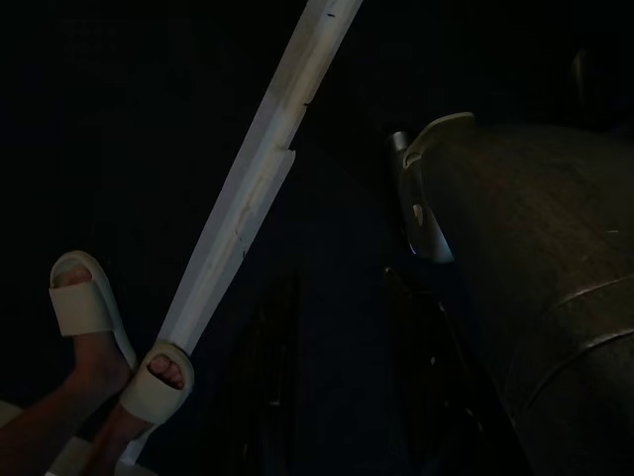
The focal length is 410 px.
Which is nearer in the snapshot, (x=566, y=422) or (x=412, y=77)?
(x=566, y=422)

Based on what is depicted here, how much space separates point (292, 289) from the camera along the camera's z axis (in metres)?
0.093

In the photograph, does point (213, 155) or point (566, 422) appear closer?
point (566, 422)

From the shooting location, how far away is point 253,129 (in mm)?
568

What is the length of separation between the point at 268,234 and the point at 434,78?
0.312 m

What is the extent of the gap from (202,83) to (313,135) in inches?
6.91

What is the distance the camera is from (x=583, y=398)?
10.2 cm

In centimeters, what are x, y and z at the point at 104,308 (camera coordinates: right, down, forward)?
(-34.7, 11.7, 64.5)

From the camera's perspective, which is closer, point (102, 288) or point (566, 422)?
point (566, 422)

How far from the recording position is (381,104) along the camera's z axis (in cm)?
54.1

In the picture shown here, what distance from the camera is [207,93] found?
0.572 m

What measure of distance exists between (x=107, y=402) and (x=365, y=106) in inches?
26.07

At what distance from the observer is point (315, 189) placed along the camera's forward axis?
575 millimetres

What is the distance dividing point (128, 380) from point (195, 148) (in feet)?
1.349

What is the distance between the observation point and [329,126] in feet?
1.820

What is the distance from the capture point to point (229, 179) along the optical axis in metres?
0.587

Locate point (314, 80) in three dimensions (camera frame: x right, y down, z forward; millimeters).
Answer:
(-8, -210, 545)

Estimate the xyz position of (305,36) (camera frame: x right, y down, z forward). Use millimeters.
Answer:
(-20, -266, 536)

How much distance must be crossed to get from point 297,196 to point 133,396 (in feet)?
1.446

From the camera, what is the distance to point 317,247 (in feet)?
1.946

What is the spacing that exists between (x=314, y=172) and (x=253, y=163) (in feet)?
0.292
